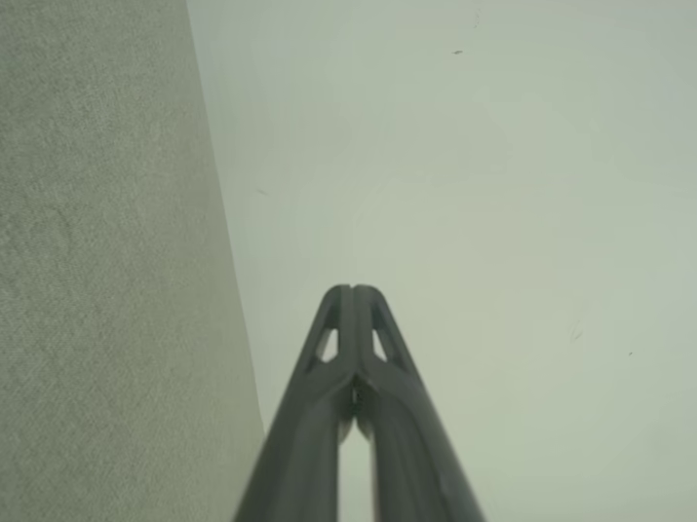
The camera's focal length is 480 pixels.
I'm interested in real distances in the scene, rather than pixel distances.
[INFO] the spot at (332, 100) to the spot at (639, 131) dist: 0.313m
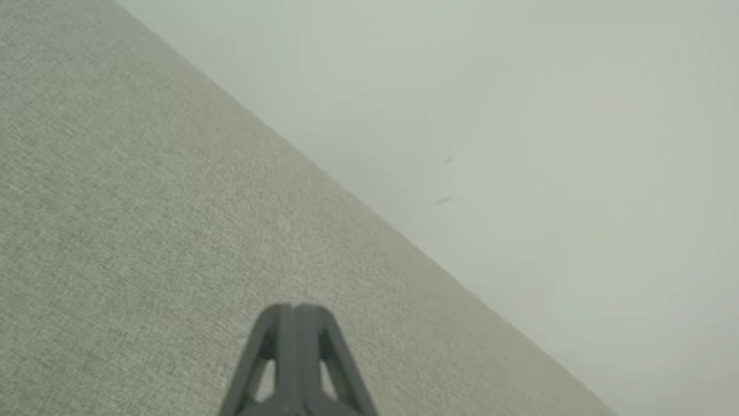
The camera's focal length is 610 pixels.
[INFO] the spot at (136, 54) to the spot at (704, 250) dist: 0.662m
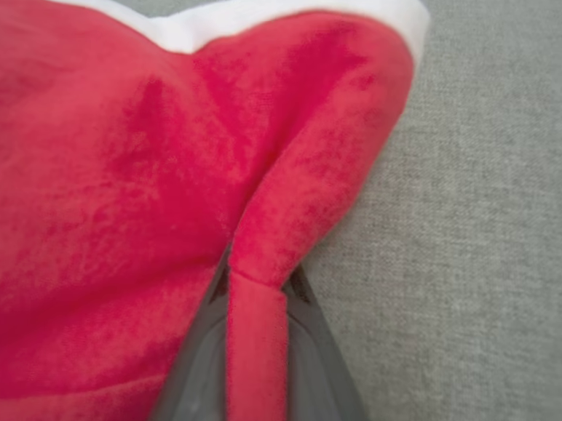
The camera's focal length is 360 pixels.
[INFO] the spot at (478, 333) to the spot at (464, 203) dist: 0.038m
